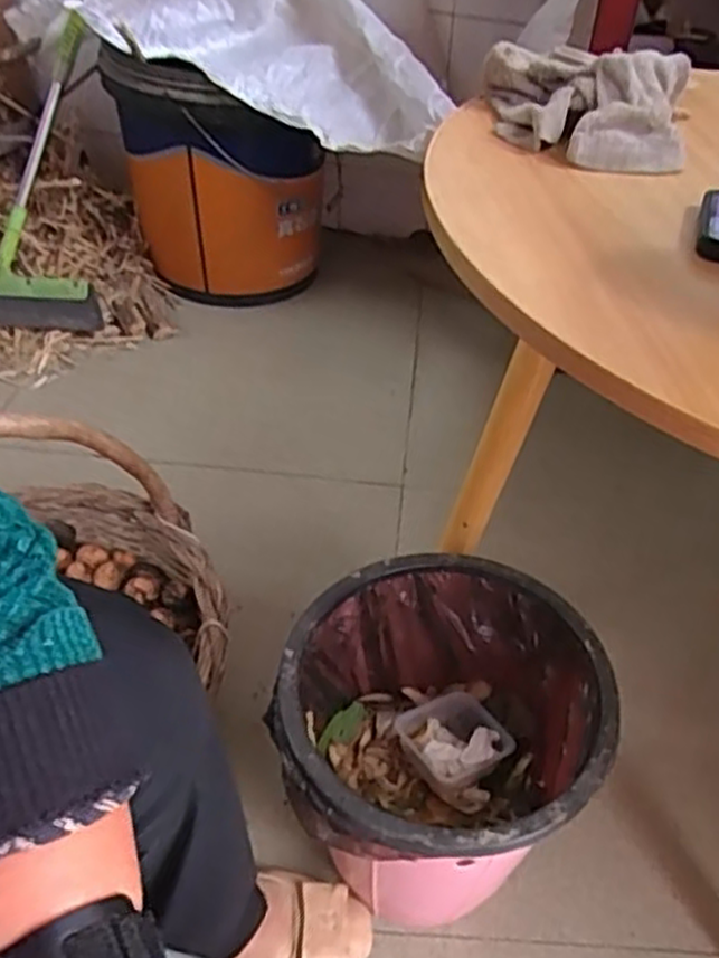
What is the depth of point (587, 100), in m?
0.543
